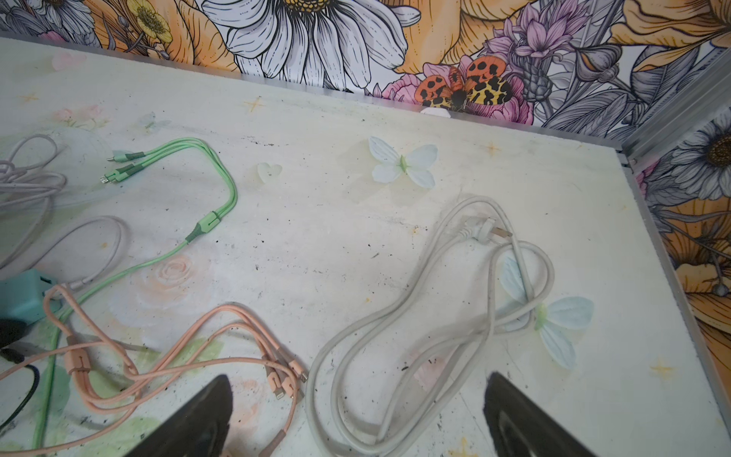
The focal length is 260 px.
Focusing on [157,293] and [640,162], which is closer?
[157,293]

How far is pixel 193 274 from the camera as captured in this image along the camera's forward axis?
0.277 metres

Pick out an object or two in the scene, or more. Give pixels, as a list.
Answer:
- coiled white cord (395, 347)

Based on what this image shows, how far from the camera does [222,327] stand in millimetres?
254

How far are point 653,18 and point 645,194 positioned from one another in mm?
245

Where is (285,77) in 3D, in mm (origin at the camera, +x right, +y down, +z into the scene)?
(-132, -279, 464)

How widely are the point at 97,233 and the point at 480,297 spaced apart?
17.25 inches

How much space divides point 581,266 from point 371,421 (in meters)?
0.296

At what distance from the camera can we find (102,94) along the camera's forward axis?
1.302 ft

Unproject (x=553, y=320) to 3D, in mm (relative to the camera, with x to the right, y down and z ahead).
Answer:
(211, 79, 276)

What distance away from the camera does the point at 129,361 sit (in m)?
0.230

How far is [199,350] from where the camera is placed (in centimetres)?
24.2

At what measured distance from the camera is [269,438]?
0.216 meters

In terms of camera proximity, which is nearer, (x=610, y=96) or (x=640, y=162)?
(x=610, y=96)

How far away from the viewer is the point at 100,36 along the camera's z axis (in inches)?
18.35

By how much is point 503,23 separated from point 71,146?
0.606 metres

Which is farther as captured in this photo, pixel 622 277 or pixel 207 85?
pixel 207 85

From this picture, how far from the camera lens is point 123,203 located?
31.2cm
